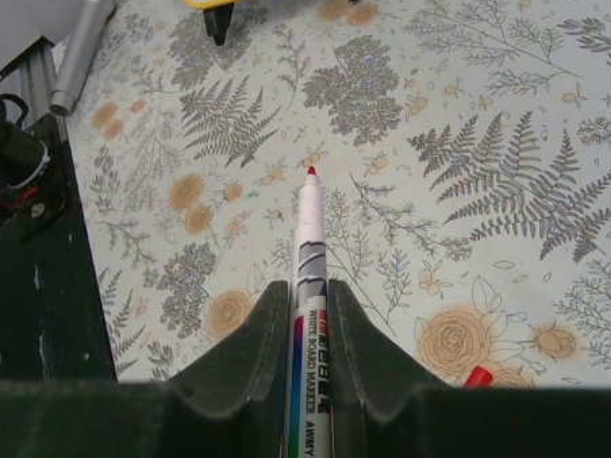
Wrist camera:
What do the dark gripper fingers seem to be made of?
Black plastic or rubber
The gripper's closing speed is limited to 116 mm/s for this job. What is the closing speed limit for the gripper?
The gripper's closing speed is limited to 116 mm/s.
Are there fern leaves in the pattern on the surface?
Yes, there are.
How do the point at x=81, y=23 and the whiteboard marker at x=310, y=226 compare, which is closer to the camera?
the whiteboard marker
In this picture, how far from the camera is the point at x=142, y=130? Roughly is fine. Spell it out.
fifty-eight centimetres
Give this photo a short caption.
Gripper holding an uncapped marker
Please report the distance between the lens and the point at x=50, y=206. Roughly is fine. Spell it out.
fifty-eight centimetres
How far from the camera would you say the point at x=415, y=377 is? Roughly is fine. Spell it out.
eight centimetres
